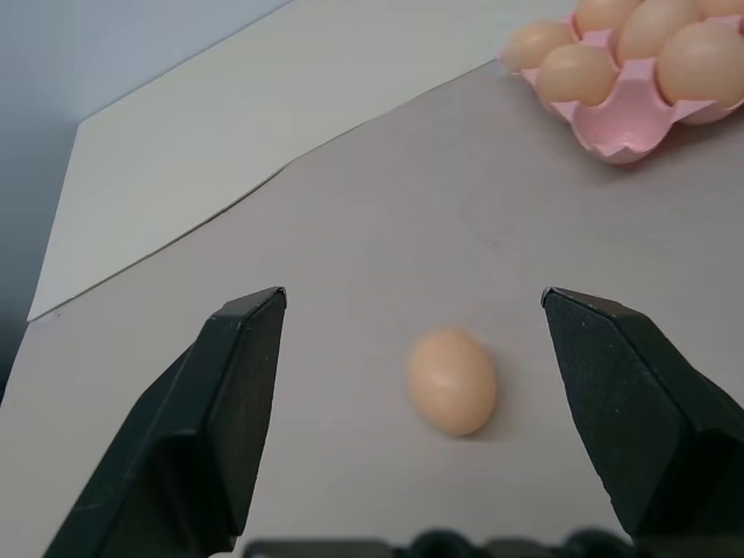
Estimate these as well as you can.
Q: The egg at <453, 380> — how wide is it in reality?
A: 1.5 in.
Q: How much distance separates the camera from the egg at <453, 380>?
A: 7.3 in.
